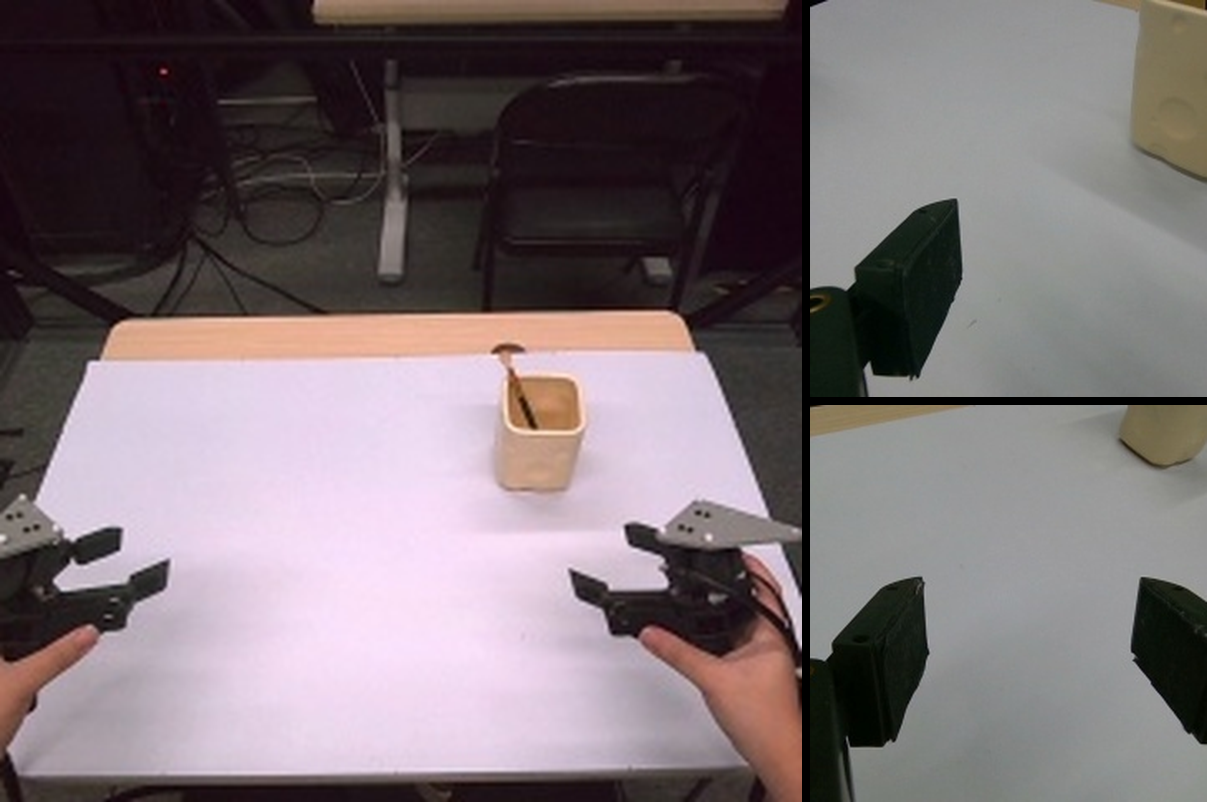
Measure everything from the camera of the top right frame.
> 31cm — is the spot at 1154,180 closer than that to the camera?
Yes
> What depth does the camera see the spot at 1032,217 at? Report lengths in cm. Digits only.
23.9
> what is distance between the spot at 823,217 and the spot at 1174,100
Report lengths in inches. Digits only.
9.8
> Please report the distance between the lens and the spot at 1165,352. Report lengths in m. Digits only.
0.170
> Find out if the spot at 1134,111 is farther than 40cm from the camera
No
